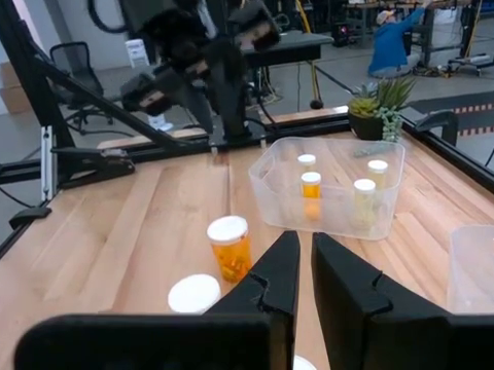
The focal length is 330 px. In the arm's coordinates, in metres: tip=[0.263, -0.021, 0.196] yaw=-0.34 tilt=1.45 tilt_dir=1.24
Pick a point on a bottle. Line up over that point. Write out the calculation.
Bottle: at (364, 185)
Spot straight below the gripper: below the picture
Gap right in the picture ~ 0.087 m
Gap up in the picture ~ 0.280 m
Picture right, in the arm's axes = (cos(yaw), sin(yaw)) = (cos(-0.34), sin(-0.34)) = (0.943, -0.333)
Picture up, in the arm's axes = (-sin(yaw), cos(yaw)) = (0.333, 0.943)
Move = gap right * picture right + gap up * picture up = 0.087 * (0.943, -0.333) + 0.280 * (0.333, 0.943) = (0.175, 0.235) m
New position = tip + move = (0.263, -0.021) + (0.175, 0.235) = (0.438, 0.214) m
Length of the move = sqrt(0.175**2 + 0.235**2) = 0.293 m
Lined up to begin with (within 0.02 m)? 0.293 >= 0.02, so no
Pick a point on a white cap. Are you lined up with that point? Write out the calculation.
White cap: at (195, 292)
Spot straight below the gripper: below the picture
Gap right in the picture ~ -0.095 m
Gap up in the picture ~ 0.124 m
Picture right, in the arm's axes = (cos(yaw), sin(yaw)) = (cos(-0.34), sin(-0.34)) = (0.943, -0.333)
Picture up, in the arm's axes = (-sin(yaw), cos(yaw)) = (0.333, 0.943)
Move = gap right * picture right + gap up * picture up = -0.095 * (0.943, -0.333) + 0.124 * (0.333, 0.943) = (-0.048, 0.149) m
New position = tip + move = (0.263, -0.021) + (-0.048, 0.149) = (0.215, 0.128) m
Length of the move = sqrt((-0.048)**2 + 0.149**2) = 0.157 m
Lined up (within 0.02 m)? 0.157 >= 0.02, so no
